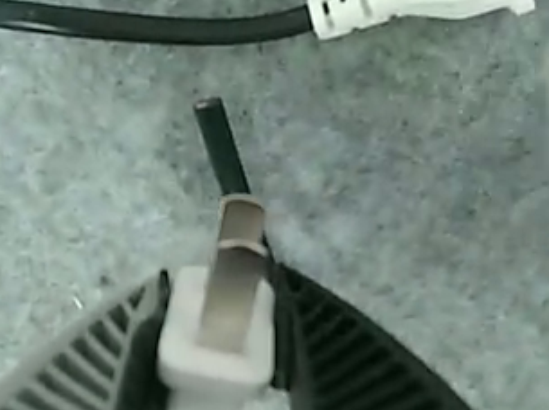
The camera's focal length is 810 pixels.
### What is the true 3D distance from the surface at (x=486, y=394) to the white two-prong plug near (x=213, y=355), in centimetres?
8.6 centimetres.

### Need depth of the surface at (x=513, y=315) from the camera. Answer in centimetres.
16.9 centimetres.

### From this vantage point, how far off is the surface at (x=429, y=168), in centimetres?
16.3 centimetres.

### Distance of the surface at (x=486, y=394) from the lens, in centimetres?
17.4 centimetres.

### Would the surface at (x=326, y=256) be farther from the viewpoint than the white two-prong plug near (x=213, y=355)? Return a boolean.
True

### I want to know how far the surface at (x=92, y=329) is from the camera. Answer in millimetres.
110 millimetres.

